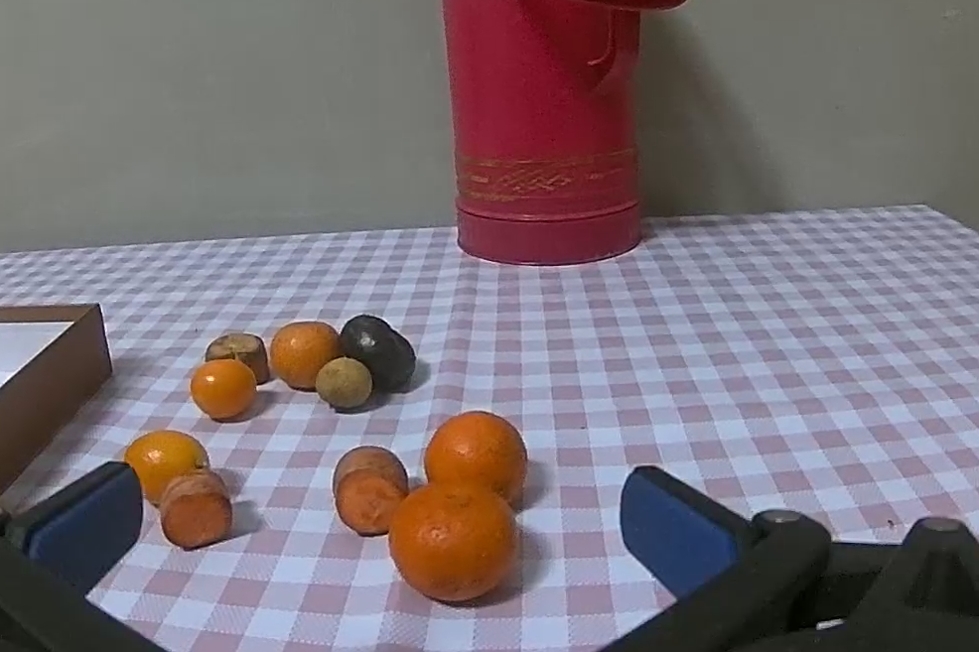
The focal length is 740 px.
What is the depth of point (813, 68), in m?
0.58
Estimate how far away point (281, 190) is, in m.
0.71
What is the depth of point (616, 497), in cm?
26.7
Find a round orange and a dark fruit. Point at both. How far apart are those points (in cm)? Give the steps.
Round orange: pixel (454, 538), depth ≈ 21.5 cm
Dark fruit: pixel (371, 340), depth ≈ 36.4 cm
Gap across the image ≈ 5.8 cm
Depth gap = 36.4 − 21.5 = 14.9 cm
Straight-line distance = √(gap across the image² + depth gap²) = √(5.8² + 14.9²) = 16.0 cm
